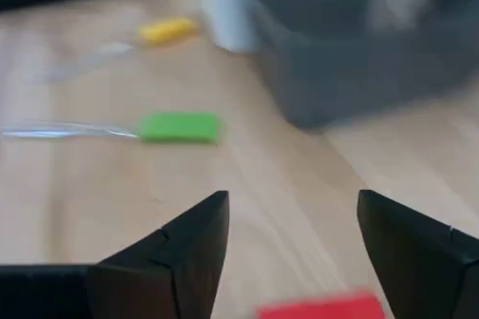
Report the depth value at the yellow spatula @ (168, 29). Roughly is fine. Answer: about 0.35 metres
Work out how much the end effector should move sideways and vertically to point at the yellow spatula @ (168, 29). Roughly is fine. Answer: 0.12 metres left and 0.06 metres up
